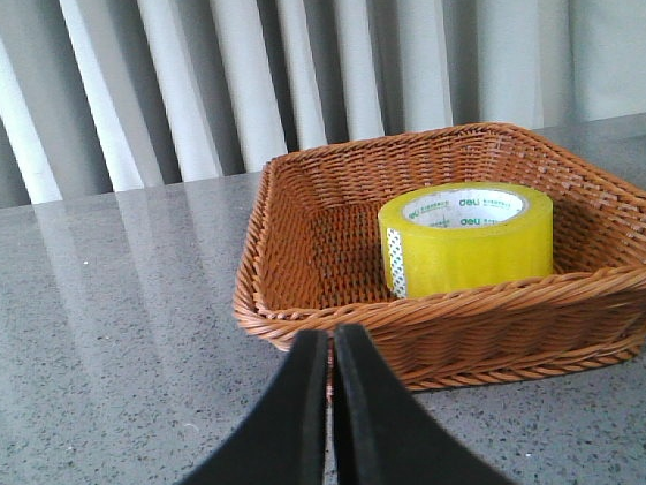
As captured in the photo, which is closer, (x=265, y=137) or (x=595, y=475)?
(x=595, y=475)

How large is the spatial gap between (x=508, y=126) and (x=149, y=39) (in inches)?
18.16

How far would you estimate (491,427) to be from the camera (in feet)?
0.879

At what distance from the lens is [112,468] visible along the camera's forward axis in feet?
0.930

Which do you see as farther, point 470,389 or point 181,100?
point 181,100

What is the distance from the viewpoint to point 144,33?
2.424 feet

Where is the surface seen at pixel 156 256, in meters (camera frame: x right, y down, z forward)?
(-0.155, 0.013, 0.533)

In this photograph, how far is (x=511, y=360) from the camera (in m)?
0.287

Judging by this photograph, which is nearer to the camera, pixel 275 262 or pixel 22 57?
pixel 275 262

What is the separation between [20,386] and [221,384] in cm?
13.4

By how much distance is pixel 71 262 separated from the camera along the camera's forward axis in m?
0.550

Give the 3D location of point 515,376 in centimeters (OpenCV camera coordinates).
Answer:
(10.0, 6.9, 29.3)

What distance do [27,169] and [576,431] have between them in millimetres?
733

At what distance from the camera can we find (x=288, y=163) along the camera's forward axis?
540 mm

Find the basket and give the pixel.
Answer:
(319, 304)

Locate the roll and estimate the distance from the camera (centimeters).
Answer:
(466, 239), 31.8 centimeters

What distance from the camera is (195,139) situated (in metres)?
0.748

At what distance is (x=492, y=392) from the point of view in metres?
0.290

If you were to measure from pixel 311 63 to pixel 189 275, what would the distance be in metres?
0.371
